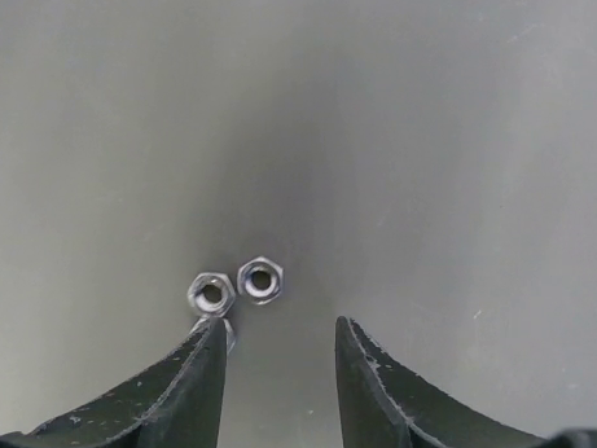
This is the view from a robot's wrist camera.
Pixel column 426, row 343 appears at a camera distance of 159mm.
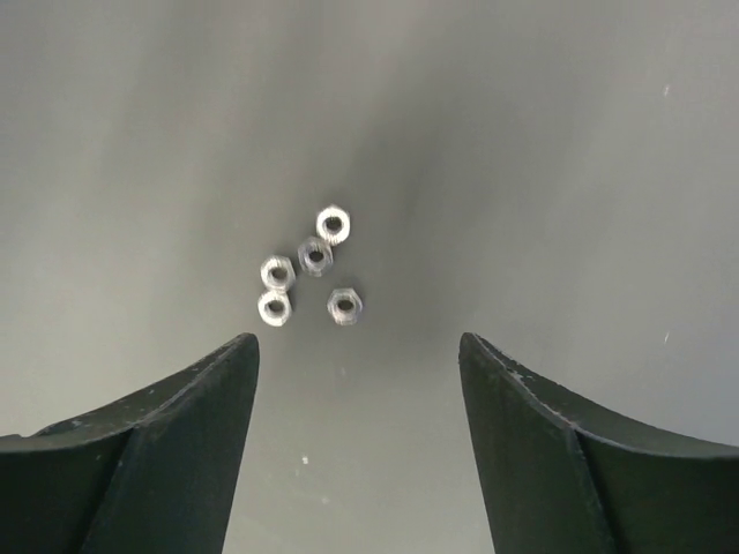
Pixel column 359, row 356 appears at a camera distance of 192mm.
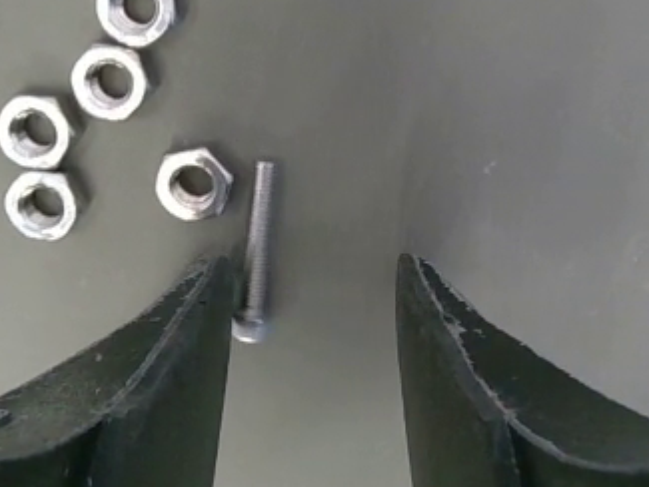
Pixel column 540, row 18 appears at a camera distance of 134mm.
